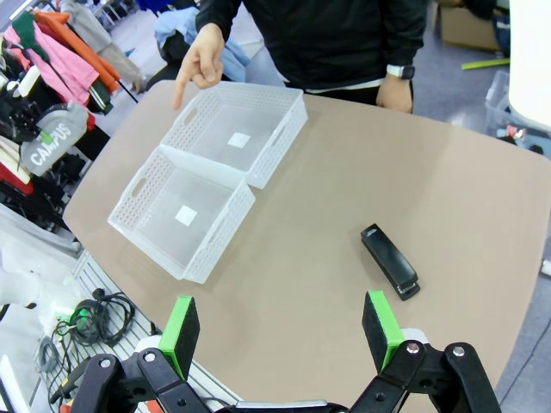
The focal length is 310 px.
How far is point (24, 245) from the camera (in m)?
1.452
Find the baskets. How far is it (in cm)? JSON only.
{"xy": [138, 224], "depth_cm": 69.8}
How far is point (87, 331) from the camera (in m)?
0.778
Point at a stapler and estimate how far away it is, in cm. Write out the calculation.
Position in the image: (391, 261)
Opposite edges: (380, 268), (401, 254)
Apparent span = sqrt((401 - 380)**2 + (268 - 254)**2) = 25 px
True span ~ 3.4 cm
Distance = focal length * true span / apparent span = 310 * 3.4 / 25 = 42.2 cm
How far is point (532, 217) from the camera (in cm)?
38.3
